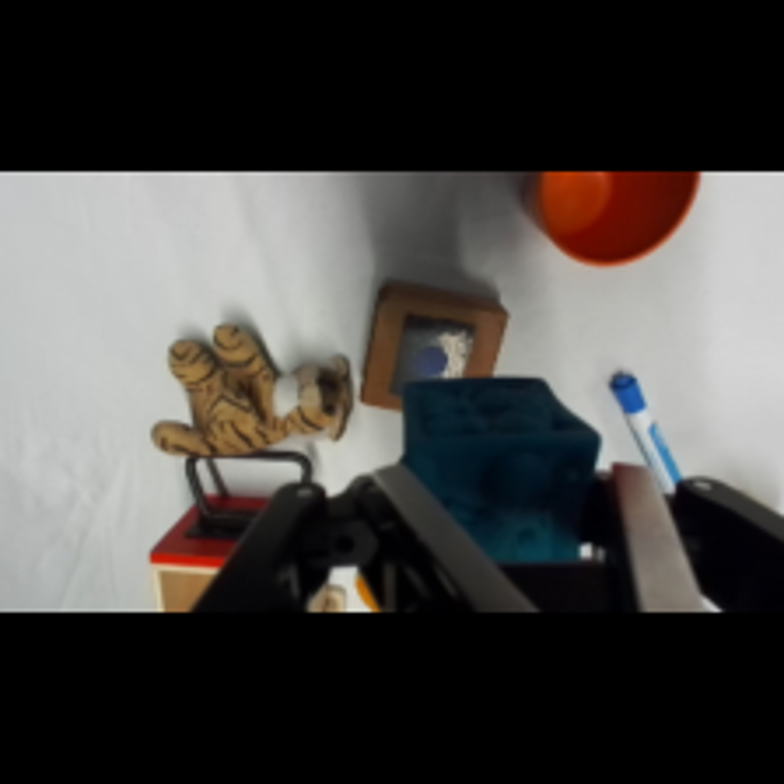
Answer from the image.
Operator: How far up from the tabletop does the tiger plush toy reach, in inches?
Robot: 2.9 inches
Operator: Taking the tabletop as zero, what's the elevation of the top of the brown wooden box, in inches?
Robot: 1.5 inches
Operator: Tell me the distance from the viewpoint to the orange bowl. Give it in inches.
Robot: 10.6 inches
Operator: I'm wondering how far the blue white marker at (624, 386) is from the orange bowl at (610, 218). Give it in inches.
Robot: 4.8 inches
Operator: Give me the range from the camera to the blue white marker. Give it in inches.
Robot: 12.6 inches
